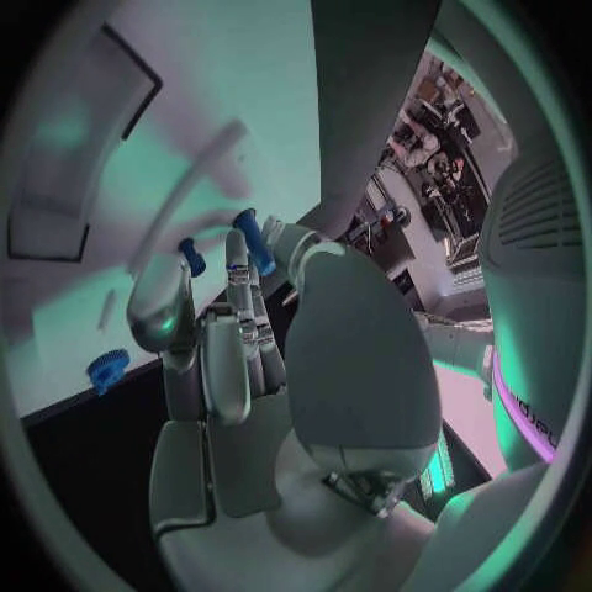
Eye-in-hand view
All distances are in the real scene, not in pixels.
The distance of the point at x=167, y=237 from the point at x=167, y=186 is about thirty-two millimetres.
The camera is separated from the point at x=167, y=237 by eighty-four millimetres.
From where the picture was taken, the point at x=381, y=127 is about one hundred thirty-seven millimetres away.
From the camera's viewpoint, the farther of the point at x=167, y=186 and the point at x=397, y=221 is the point at x=397, y=221.
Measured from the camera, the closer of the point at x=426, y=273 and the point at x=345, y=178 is the point at x=345, y=178.
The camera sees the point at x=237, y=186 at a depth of ninety-six millimetres.
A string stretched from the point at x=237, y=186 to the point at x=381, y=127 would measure one hundred seventy-five millimetres.
